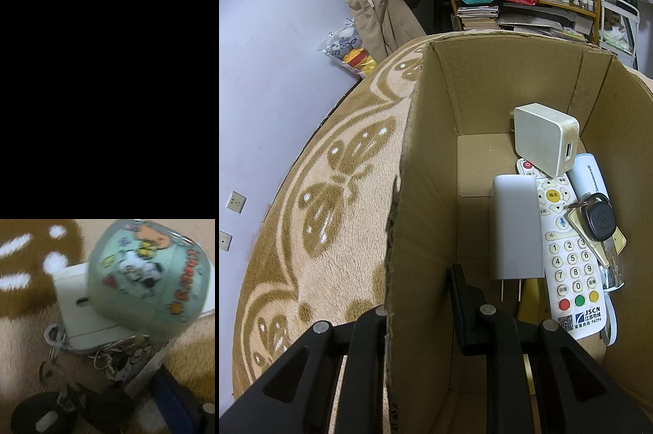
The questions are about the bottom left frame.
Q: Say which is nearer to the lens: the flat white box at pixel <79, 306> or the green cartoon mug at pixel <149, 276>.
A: green cartoon mug
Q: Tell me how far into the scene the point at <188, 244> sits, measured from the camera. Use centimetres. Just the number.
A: 9.2
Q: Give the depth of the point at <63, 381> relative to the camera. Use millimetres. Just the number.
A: 107
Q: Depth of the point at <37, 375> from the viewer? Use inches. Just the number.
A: 4.2
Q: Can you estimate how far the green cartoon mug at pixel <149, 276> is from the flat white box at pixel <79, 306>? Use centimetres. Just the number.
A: 4.0
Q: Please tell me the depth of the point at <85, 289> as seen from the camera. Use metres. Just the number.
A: 0.108
